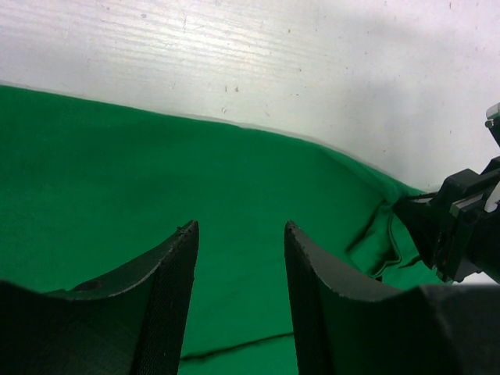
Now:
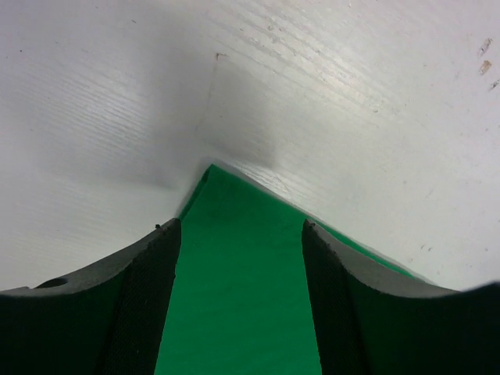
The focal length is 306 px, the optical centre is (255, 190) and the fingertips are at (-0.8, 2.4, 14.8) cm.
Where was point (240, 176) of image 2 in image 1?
out of view
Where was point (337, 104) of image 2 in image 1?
out of view
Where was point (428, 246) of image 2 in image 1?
[233, 85]
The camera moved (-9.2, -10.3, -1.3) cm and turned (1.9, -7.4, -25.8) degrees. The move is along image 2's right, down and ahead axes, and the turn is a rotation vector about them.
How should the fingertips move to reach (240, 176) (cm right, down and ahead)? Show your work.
Same point in image 1: out of view, so can't triangulate
Depth by eye ≈ 17.0 cm
Right of the camera = (x − centre x) × depth ÷ focal length = (240 − 255) × 17.0 ÷ 306 = -0.8 cm
Down from the camera = (y − centre y) × depth ÷ focal length = (176 − 190) × 17.0 ÷ 306 = -0.8 cm
Offset = (right, down, depth) − fingertips = (-0.8, -0.8, 17.0) − (-0.8, 2.4, 14.8) = (0.0, -3.2, 2.2) cm
Between the fingers? no
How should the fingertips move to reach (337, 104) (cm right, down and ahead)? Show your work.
Same point in image 1: out of view, so can't triangulate
Depth by eye ≈ 15.9 cm
Right of the camera = (x − centre x) × depth ÷ focal length = (337 − 255) × 15.9 ÷ 306 = 4.3 cm
Down from the camera = (y − centre y) × depth ÷ focal length = (104 − 190) × 15.9 ÷ 306 = -4.5 cm
Offset = (right, down, depth) − fingertips = (4.3, -4.5, 15.9) − (-0.8, 2.4, 14.8) = (5.1, -6.9, 1.1) cm
Between the fingers? no
